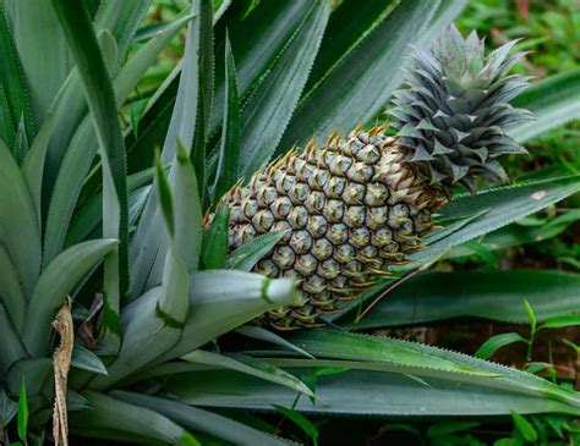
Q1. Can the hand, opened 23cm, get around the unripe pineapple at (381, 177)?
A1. yes

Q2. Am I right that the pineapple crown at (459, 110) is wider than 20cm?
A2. no

